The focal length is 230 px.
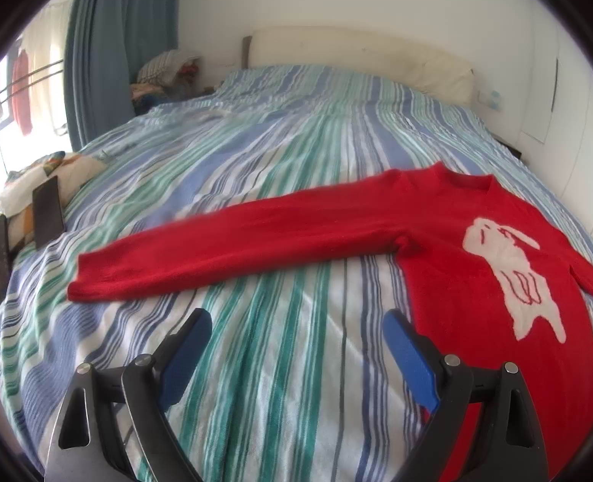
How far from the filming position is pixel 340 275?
0.192 m

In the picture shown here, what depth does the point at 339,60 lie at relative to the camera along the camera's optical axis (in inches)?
46.90

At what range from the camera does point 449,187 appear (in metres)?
0.318

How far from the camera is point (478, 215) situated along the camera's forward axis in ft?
0.885

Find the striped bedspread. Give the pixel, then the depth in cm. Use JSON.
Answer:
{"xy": [283, 375], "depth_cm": 12.7}

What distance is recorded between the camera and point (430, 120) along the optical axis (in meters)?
0.915

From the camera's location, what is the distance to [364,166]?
359 millimetres

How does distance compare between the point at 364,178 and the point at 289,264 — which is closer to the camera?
the point at 289,264

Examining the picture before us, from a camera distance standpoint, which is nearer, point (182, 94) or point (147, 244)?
point (147, 244)

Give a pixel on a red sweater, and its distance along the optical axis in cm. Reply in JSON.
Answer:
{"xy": [443, 238], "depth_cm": 22.6}

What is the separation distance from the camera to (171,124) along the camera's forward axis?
64.5 cm

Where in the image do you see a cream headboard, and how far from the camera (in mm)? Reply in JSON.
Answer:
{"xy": [360, 55], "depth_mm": 1143}

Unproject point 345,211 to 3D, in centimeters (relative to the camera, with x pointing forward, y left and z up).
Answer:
(25.0, -5.3, 3.3)

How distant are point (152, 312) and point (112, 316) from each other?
4.2 centimetres

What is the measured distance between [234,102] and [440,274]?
1.015 m

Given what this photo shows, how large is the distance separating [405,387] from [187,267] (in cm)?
19.0

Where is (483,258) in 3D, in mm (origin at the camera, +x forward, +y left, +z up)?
(200, -210, -18)

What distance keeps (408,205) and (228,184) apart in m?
0.234

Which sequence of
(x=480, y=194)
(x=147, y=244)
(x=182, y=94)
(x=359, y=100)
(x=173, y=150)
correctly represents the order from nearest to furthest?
(x=147, y=244), (x=480, y=194), (x=173, y=150), (x=359, y=100), (x=182, y=94)

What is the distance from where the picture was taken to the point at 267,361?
13.4 cm
